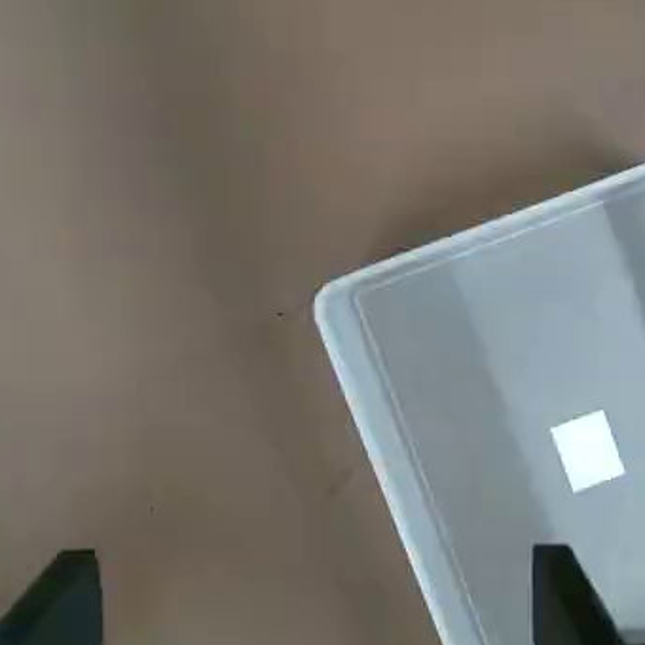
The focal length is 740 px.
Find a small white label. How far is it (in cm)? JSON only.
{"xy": [589, 452], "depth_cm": 47.0}
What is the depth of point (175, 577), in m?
0.485
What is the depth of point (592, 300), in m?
0.462
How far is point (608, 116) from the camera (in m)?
0.454
